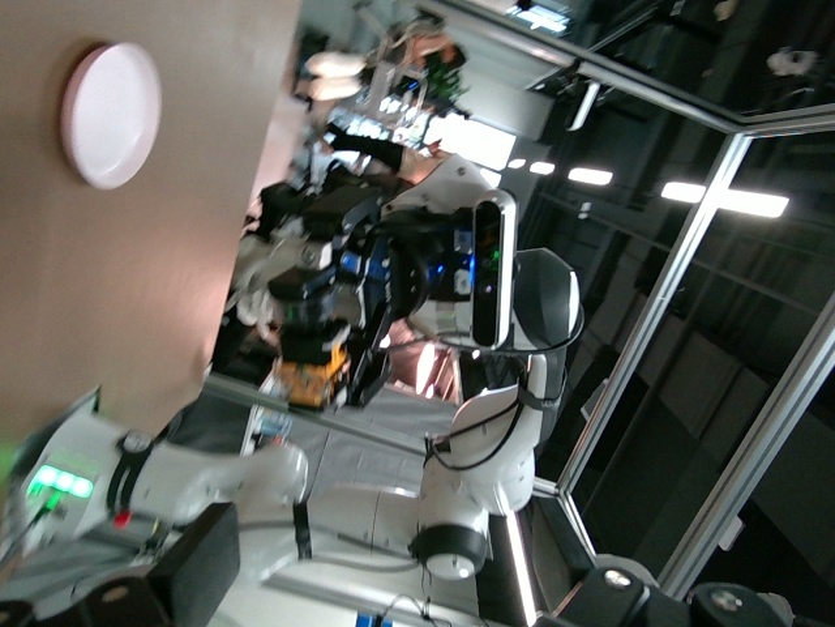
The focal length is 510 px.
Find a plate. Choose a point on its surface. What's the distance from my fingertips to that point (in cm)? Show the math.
Where the fingertips would meet: at (389, 510), depth ~ 16.4 cm
Plate: at (111, 107), depth ~ 63.4 cm
Forward = object depth - fingertip depth = 63.4 - 16.4 = 47.0 cm
Right of the fingertips ~ -38.2 cm
Down from the fingertips ~ -33.0 cm
Total distance = sqrt(forward**2 + right**2 + down**2) = sqrt(47.0**2 + (-38.2)**2 + (-33.0)**2) = 69.0 cm
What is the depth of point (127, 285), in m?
0.854
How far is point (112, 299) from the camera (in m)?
0.823
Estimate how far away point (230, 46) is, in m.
0.913
